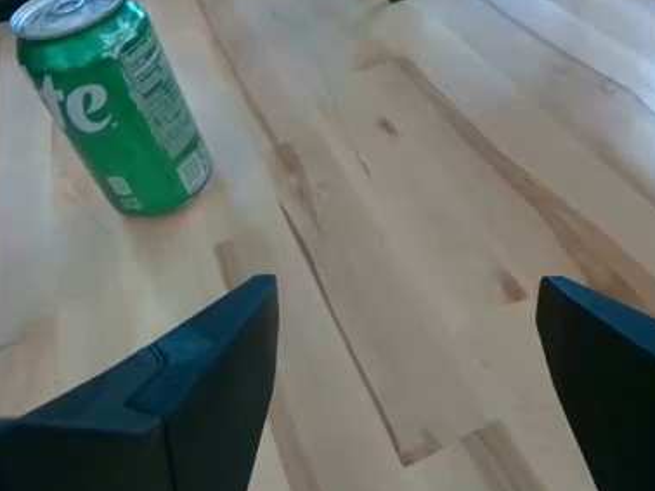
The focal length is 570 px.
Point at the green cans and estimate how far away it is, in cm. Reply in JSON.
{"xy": [115, 99], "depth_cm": 27.2}
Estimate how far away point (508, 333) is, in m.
0.256
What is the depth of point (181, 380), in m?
0.066
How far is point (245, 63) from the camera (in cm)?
44.4
